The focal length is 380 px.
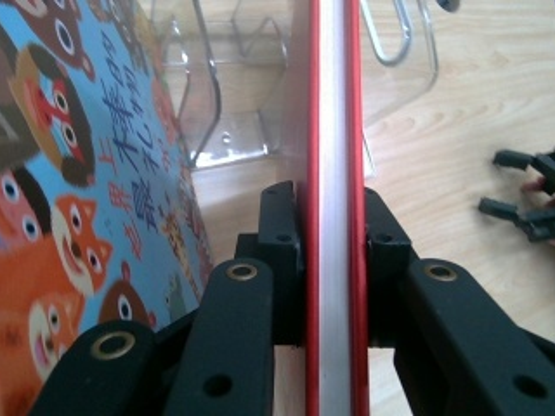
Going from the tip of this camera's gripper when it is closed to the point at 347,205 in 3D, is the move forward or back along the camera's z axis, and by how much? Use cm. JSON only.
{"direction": "back", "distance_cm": 2.8}

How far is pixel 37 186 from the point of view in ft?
0.31

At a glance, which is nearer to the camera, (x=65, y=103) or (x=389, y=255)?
(x=389, y=255)

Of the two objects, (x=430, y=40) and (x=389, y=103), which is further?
(x=389, y=103)

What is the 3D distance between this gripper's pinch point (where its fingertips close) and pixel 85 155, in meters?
0.08

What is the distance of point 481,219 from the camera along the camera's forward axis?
1.511 ft

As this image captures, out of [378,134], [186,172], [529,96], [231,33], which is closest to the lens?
[186,172]

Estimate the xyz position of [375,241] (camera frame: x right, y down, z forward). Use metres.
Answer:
(0.020, 0.007, 0.078)

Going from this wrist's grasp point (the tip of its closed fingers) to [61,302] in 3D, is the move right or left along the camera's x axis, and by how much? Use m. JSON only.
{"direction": "left", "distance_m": 0.062}

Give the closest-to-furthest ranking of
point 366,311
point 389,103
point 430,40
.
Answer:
point 366,311 < point 430,40 < point 389,103

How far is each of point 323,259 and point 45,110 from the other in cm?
9.1

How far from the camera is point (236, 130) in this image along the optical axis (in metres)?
0.36

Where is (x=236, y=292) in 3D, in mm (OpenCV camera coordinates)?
(-7, 15, 67)

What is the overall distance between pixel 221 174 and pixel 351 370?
0.939 feet

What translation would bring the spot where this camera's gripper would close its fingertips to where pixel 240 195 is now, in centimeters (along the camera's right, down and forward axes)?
(-4.5, -1.4, 23.7)

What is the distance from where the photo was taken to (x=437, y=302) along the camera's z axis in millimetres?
65

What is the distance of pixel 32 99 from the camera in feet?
0.34

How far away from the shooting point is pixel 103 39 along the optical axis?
0.590 feet

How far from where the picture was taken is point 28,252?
0.08m

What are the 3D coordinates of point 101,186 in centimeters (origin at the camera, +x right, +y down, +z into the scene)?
(-6.2, -0.8, 13.3)

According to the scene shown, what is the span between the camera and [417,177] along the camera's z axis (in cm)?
43.4

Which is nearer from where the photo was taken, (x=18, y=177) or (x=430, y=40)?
(x=18, y=177)

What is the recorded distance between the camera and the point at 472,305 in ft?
0.21

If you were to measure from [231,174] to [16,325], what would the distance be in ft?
0.92

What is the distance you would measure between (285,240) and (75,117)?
0.09 m
